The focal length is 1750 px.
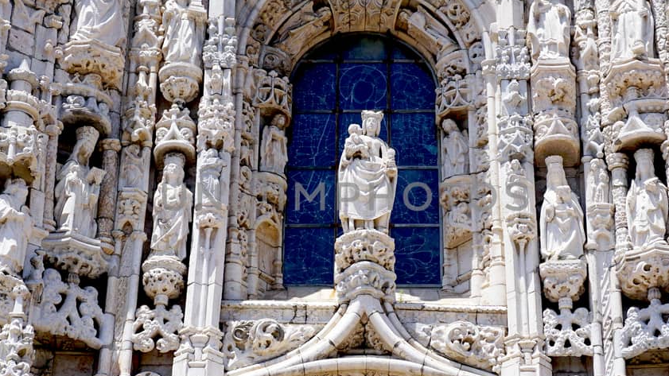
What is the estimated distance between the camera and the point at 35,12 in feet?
50.9

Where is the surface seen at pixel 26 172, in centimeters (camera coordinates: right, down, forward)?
(-256, -13, 1453)

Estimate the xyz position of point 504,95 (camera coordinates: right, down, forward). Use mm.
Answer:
(1520, -824, 15582)

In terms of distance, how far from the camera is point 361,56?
55.8 feet

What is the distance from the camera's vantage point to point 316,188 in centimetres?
1624

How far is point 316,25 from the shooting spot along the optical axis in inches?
666

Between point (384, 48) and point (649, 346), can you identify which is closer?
point (649, 346)

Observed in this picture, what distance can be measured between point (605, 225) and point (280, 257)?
9.77 ft

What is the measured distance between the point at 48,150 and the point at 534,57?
4424 mm

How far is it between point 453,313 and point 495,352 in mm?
526

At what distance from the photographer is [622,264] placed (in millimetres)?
14566

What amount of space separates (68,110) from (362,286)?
9.77ft

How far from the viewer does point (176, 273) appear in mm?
14676

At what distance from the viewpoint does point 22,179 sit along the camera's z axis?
14574 mm

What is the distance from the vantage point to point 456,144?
16.1 meters

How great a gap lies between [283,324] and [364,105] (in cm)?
280

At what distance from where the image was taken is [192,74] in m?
15.6

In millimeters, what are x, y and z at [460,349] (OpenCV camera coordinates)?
(1046, 1344, 14524)

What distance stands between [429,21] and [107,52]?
10.7 feet
